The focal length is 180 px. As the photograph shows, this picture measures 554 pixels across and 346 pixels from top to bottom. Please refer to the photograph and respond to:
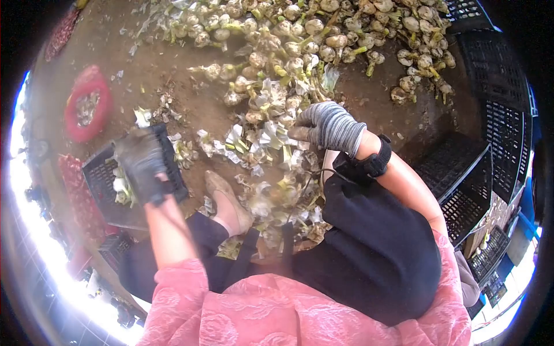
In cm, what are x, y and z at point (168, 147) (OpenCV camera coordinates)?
(-36.0, -11.8, 51.1)

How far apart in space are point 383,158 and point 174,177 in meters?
0.60

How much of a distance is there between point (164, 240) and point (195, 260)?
0.07 metres

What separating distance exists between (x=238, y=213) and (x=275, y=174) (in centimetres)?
16.6

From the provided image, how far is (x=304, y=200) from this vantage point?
1.792 ft

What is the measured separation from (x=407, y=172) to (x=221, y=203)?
47.6cm

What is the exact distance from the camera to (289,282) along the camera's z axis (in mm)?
213

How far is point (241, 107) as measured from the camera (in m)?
0.47

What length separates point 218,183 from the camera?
1.740ft

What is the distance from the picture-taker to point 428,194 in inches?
8.03

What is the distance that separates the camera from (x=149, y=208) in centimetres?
25.4

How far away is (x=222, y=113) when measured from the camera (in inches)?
18.84

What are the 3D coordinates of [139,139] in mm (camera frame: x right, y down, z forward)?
(-293, -92, 289)

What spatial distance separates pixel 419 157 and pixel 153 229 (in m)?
0.75

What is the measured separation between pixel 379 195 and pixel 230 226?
0.41 metres

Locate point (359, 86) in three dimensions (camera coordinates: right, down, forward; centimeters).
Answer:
(23.3, -26.5, 40.2)

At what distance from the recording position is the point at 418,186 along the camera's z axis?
20.6cm

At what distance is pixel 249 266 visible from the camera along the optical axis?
0.36 m
